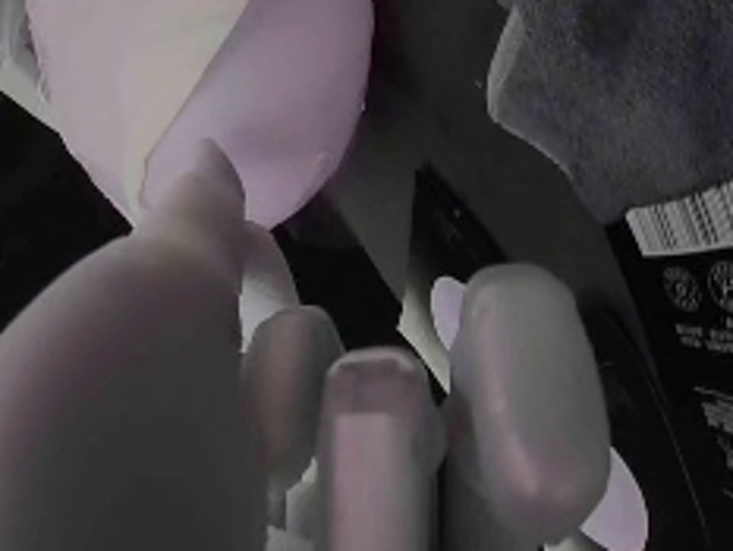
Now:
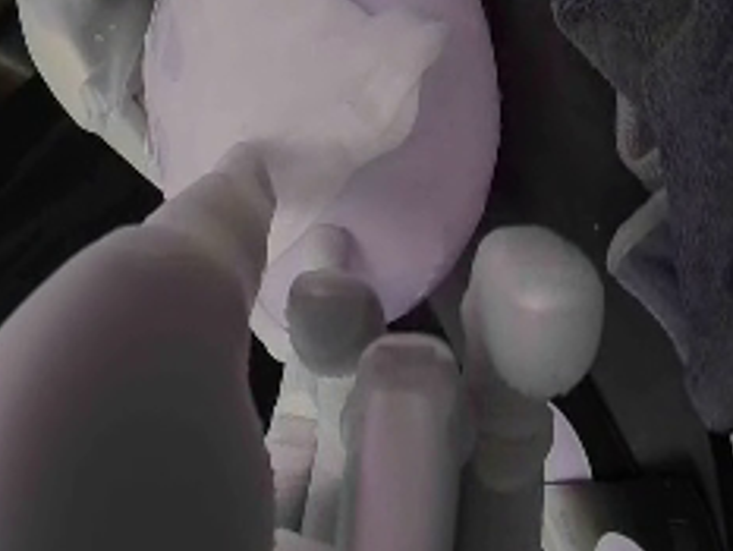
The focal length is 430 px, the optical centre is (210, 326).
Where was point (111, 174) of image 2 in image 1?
[38, 153]
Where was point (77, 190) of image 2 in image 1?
[8, 176]
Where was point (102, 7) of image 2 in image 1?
out of view
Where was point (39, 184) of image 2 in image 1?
out of view
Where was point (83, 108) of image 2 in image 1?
out of view
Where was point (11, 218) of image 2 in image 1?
out of view
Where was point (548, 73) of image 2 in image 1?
out of view
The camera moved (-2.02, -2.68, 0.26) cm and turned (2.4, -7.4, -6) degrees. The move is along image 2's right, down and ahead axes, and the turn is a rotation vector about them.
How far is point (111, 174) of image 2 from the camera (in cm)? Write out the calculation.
Same point in image 1: (38, 153)
Lens distortion: too large to triangulate
Estimated depth ~ 106.6 cm
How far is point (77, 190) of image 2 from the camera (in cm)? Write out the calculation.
Same point in image 1: (8, 176)
Lens distortion: too large to triangulate
Estimated depth ~ 109.9 cm
